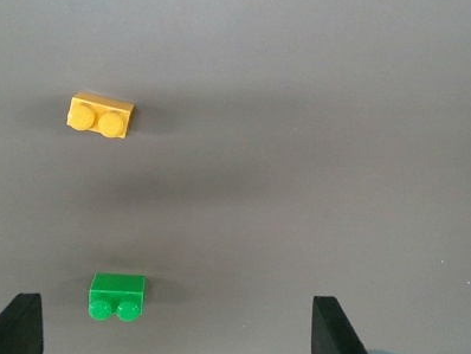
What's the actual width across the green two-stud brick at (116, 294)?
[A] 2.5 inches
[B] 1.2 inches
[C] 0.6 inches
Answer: [A] 2.5 inches
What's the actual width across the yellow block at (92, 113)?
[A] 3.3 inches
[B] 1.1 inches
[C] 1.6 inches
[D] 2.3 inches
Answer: [C] 1.6 inches
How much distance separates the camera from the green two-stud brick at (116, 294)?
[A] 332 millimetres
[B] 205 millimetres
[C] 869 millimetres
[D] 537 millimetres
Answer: [D] 537 millimetres
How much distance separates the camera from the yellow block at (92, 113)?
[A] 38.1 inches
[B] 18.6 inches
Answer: [B] 18.6 inches
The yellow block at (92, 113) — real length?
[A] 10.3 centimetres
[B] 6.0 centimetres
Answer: [B] 6.0 centimetres
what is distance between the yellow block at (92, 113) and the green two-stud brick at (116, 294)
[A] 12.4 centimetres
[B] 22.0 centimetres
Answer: [B] 22.0 centimetres
